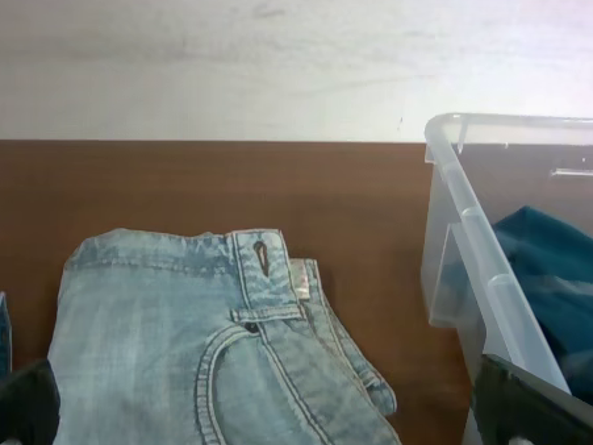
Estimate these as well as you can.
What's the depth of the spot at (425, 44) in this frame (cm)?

around 55.5 centimeters

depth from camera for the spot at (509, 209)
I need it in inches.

around 13.9 inches

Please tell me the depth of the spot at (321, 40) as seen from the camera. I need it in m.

around 0.553 meters

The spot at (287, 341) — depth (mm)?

around 280 millimeters

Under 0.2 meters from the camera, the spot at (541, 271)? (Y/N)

N

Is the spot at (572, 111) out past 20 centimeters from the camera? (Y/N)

Y

